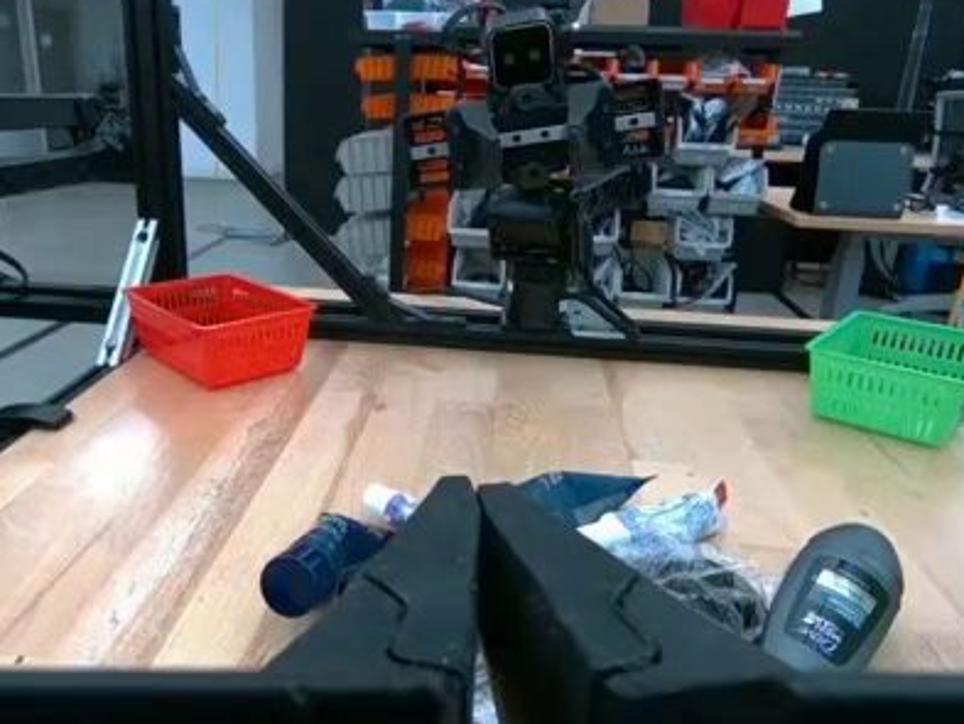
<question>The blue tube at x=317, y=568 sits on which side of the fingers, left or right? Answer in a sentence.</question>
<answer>That's left.</answer>
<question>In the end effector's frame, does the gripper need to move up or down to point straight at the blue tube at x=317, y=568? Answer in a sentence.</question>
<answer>Move the gripper down.</answer>
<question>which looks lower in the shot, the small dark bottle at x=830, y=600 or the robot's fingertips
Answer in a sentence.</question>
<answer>The small dark bottle at x=830, y=600 is lower in the shot.</answer>
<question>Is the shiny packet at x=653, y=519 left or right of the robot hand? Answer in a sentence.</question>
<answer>Pretty sure it's right.</answer>
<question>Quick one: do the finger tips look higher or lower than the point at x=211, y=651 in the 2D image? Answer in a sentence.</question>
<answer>In the 2D image, the finger tips appear higher than the point at x=211, y=651.</answer>
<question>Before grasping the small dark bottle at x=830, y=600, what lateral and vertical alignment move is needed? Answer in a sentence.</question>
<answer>I'd say 18cm right and 16cm down.</answer>
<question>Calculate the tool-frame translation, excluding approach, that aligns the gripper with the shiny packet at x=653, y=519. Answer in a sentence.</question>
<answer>Go 13cm right and 17cm down.</answer>
